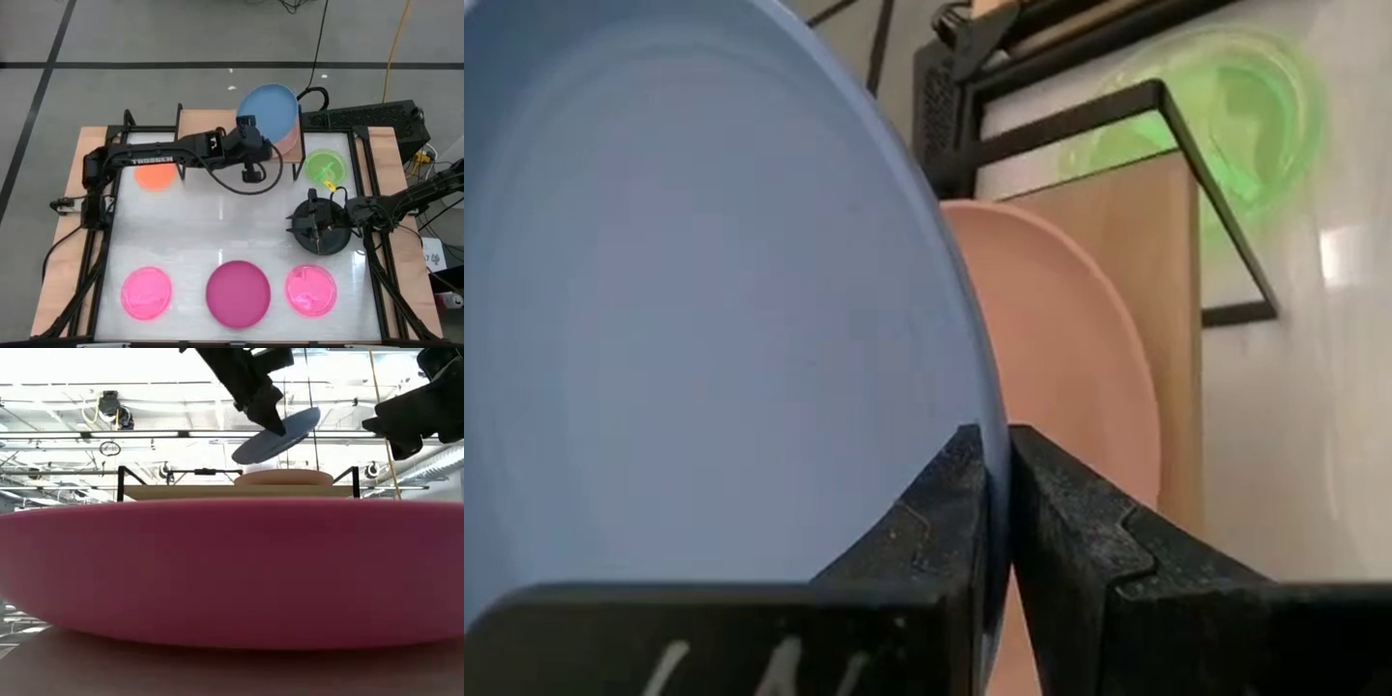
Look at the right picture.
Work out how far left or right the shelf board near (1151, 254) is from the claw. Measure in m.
right 0.049
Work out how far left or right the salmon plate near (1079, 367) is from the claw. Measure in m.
right 0.029
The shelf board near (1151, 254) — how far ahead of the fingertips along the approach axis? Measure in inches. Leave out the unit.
3.3
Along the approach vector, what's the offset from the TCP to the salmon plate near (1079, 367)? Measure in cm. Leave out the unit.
7.4
